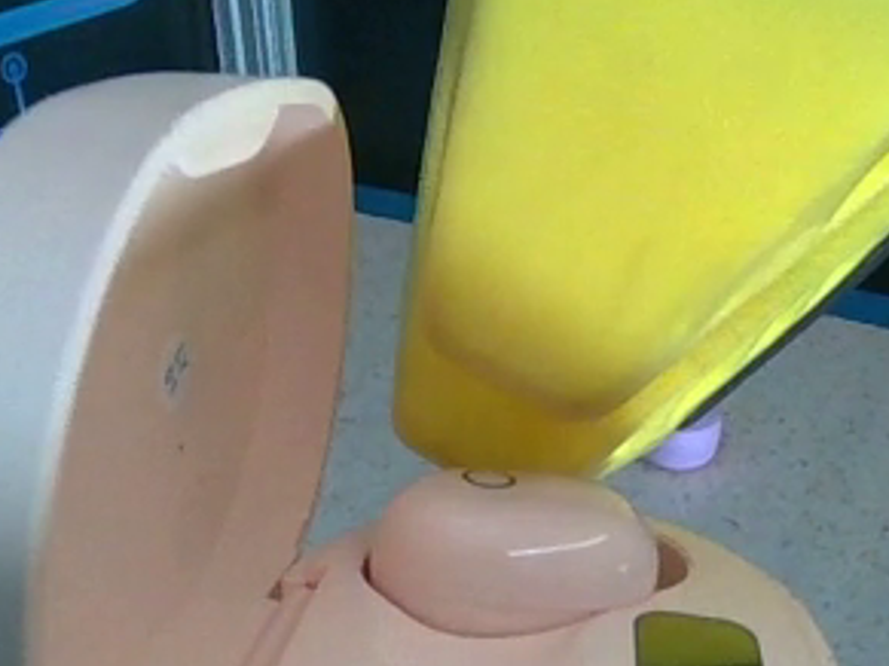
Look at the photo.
Input: Imagine a barrier running down the right edge of the frame. Which would be nearer to it sideways, the pink earbud at pixel (478, 551) or the lid?
a: the lid
b: the pink earbud
Output: b
Input: In image terms, which way, left or right, should the gripper shift to go from the pink earbud at pixel (478, 551) over to the lid?
a: left
b: right
Output: a
